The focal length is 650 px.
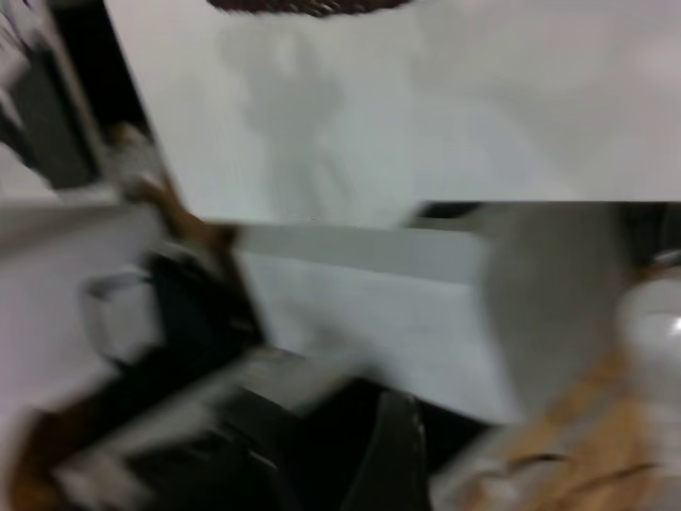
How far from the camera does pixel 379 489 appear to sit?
91 mm

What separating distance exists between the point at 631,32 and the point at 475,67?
0.335 ft

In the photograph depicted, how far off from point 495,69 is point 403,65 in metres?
0.079

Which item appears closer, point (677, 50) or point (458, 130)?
point (677, 50)

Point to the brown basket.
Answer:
(309, 5)

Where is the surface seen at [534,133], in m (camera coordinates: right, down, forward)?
(0.121, -0.078, 0.395)

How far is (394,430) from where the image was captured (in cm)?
10.7

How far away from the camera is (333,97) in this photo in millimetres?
533

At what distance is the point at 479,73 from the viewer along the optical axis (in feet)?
1.345

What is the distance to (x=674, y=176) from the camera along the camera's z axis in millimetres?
342

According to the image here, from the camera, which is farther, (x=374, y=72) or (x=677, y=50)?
(x=374, y=72)

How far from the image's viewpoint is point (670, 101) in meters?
0.327

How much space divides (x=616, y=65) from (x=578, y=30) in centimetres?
2.8

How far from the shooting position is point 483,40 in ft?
1.307

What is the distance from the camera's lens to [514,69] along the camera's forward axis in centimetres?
38.9

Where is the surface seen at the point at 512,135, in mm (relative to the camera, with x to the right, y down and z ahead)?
(111, -79, 408)
